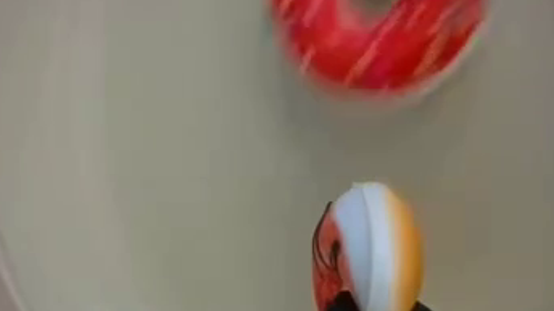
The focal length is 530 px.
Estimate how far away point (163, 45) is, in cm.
14.3
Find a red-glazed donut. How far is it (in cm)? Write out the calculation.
Position in the image: (374, 55)
Edges: (276, 20), (483, 20)
Apparent size = 483 - 276 = 207 px
Real size ~ 4.2 cm
Distance = focal length * real size / apparent size = 530 * 4.2 / 207 = 10.8 cm
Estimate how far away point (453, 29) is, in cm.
9.9
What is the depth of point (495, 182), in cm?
11.8
